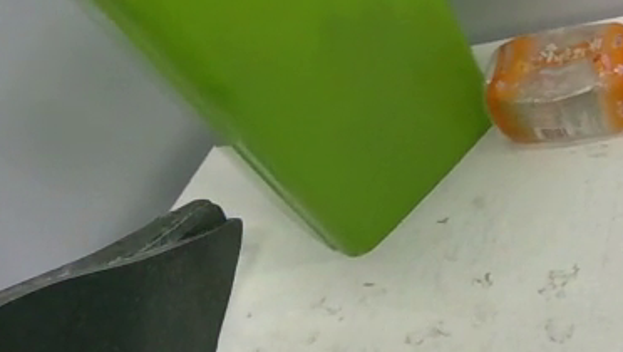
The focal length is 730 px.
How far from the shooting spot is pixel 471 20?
0.87 m

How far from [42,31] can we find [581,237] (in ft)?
2.30

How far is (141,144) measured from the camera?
1.05 metres

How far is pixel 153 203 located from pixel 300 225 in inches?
12.24

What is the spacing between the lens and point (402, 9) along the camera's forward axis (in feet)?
2.12

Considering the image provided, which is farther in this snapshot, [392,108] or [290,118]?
[392,108]

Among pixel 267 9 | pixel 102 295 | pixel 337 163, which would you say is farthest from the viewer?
pixel 337 163

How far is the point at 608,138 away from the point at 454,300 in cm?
20.7

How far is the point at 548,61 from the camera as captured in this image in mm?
663

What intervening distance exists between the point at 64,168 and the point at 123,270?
2.944 ft

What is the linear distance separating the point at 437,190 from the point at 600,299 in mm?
233

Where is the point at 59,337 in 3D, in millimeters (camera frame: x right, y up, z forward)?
(-28, -18, 89)

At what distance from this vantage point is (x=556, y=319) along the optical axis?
1.776 ft

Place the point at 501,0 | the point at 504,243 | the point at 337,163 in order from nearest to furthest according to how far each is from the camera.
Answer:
the point at 504,243 → the point at 337,163 → the point at 501,0

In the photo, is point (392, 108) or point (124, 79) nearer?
point (392, 108)

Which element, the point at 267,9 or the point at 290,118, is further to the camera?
the point at 290,118

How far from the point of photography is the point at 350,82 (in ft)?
2.12

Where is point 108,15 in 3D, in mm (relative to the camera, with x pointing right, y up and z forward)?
(-147, 120, 567)

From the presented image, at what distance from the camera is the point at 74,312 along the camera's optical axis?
0.309 feet

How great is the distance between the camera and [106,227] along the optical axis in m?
1.00

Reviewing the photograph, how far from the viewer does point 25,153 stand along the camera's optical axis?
0.93 m

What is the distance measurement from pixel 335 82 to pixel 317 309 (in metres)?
0.22

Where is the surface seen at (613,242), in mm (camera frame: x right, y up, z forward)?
(242, -54, 557)
